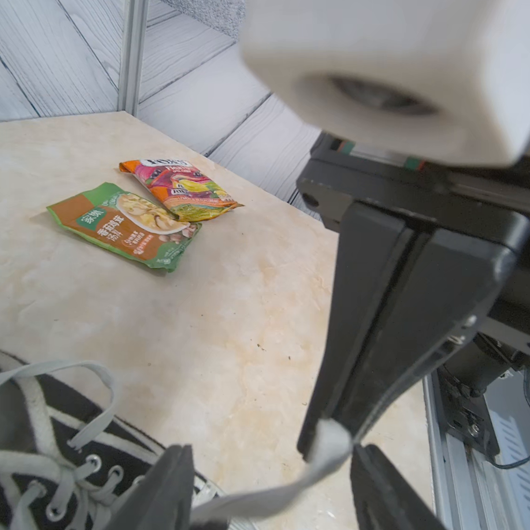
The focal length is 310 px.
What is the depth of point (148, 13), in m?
0.637
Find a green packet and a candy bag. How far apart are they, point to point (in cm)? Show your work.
Green packet: at (127, 224), depth ≈ 37.5 cm
Candy bag: at (189, 193), depth ≈ 45.5 cm
Gap across the image ≈ 7.8 cm
Depth gap = 45.5 - 37.5 = 8.0 cm
Total distance = √(gap across the image² + depth gap²) = √(7.8² + 8.0²) = 11.2 cm
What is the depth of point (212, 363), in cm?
29.4
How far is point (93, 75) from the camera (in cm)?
61.0
